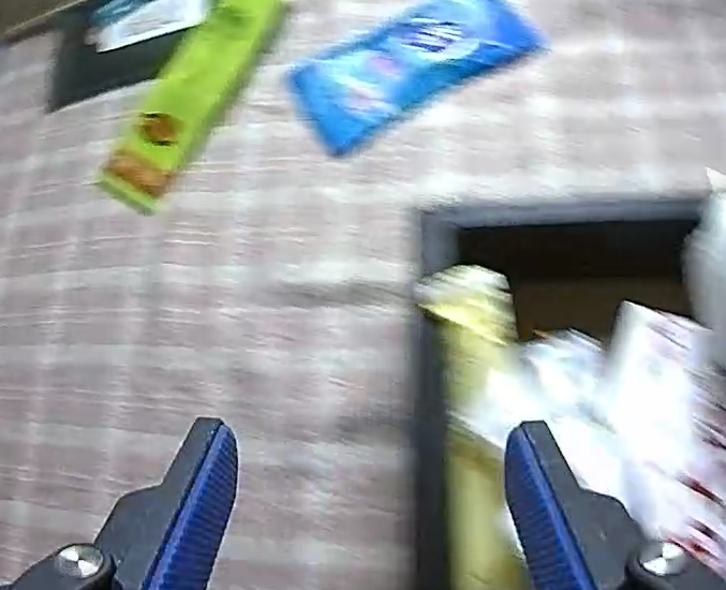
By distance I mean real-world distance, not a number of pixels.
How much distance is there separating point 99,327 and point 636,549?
0.904 feet

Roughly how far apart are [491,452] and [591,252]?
0.092 metres

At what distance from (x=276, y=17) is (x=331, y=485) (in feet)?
0.795

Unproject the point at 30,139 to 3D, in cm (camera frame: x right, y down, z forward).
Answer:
(-20.4, -9.3, 36.2)

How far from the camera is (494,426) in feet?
0.639

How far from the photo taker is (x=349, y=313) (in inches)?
10.93

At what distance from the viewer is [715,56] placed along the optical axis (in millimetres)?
292

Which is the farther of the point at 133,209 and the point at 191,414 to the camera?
the point at 133,209

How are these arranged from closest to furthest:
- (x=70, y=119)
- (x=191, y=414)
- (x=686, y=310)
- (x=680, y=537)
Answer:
(x=680, y=537) → (x=686, y=310) → (x=191, y=414) → (x=70, y=119)

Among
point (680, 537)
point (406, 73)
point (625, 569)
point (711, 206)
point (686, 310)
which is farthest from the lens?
point (406, 73)

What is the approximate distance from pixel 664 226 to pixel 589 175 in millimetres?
66

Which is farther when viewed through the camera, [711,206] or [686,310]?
[686,310]

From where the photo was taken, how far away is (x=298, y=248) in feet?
0.965

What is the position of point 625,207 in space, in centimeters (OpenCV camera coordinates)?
(9.4, -3.0, 22.2)

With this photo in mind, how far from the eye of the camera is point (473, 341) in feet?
0.672

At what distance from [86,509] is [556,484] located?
9.37 inches

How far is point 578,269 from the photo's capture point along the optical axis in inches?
9.90

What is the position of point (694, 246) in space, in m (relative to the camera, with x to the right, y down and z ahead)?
(0.123, -0.017, 0.224)

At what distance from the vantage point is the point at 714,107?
281 millimetres

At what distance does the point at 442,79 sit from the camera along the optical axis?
0.310 metres

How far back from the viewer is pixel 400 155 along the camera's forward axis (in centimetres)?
30.3

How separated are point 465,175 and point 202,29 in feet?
0.550

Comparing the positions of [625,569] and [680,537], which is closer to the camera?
[625,569]
